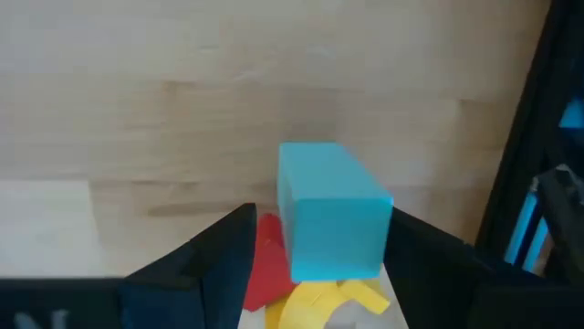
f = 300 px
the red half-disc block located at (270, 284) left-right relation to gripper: left
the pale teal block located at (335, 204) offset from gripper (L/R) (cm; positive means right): +0.2
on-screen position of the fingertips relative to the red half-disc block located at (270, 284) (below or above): above
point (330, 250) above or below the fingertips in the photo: below
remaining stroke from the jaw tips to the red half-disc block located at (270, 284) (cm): 1.6
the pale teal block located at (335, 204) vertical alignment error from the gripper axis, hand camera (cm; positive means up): +1.6
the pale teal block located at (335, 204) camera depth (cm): 8.2
